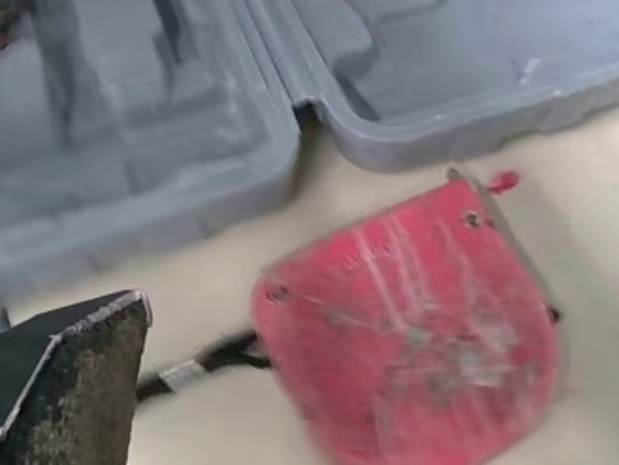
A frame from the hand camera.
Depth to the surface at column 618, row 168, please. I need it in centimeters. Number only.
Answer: 20.3
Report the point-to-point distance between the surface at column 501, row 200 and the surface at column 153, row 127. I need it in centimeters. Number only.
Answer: 9.3
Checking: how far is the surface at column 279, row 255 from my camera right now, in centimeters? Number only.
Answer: 18.3
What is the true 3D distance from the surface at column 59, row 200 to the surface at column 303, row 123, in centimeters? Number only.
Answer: 6.6
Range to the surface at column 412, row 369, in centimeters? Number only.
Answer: 15.5
